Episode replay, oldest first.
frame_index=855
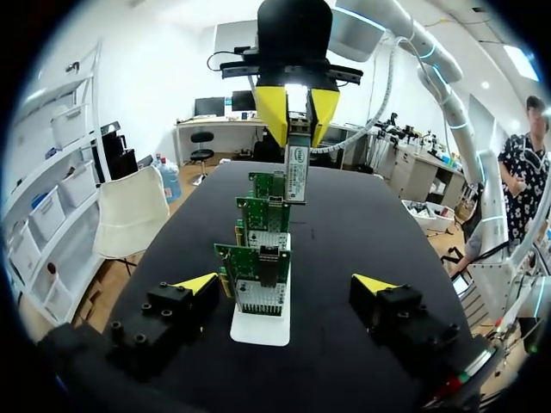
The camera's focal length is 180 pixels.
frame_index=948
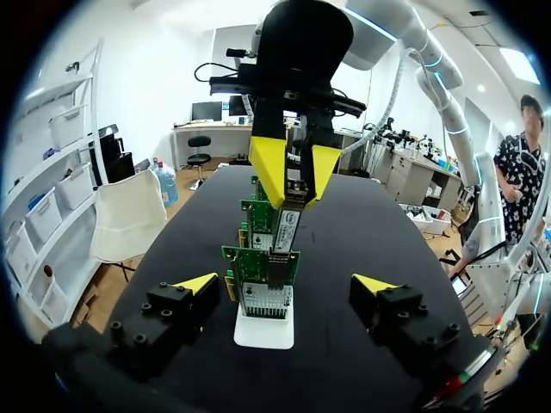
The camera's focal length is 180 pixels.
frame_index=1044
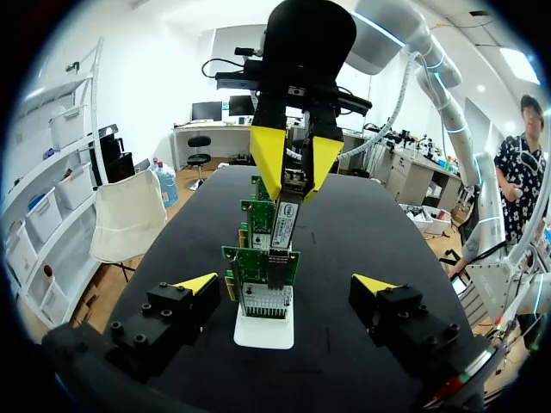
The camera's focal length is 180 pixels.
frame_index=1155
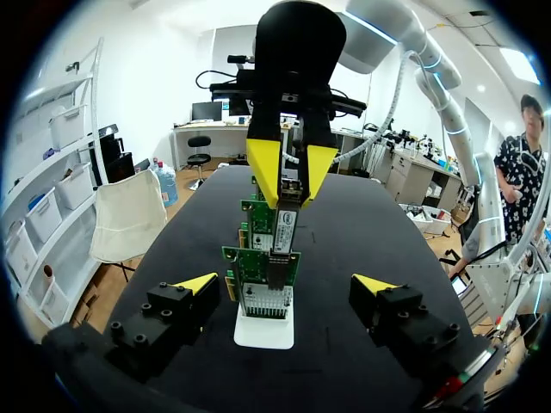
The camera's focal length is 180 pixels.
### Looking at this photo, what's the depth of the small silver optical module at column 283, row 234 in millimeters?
120 millimeters

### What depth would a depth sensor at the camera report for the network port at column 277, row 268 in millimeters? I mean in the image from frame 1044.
136 millimeters

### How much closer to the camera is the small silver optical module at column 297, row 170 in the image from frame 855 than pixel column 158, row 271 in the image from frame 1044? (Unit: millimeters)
149 millimeters

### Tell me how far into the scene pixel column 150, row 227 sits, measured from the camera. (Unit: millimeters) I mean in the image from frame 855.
921 millimeters

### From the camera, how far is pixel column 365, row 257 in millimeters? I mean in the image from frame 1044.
344 millimeters

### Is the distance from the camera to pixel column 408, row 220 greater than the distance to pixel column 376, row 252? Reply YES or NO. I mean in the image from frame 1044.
YES

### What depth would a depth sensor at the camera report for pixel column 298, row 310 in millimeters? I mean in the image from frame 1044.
243 millimeters

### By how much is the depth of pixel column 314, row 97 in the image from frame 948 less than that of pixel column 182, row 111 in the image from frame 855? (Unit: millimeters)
2144 millimeters

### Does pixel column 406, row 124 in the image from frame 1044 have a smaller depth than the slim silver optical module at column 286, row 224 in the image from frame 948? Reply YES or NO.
NO

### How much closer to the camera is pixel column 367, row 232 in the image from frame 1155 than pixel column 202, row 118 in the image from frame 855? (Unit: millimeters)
2053 millimeters

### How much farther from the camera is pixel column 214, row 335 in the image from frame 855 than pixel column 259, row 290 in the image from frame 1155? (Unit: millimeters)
28 millimeters

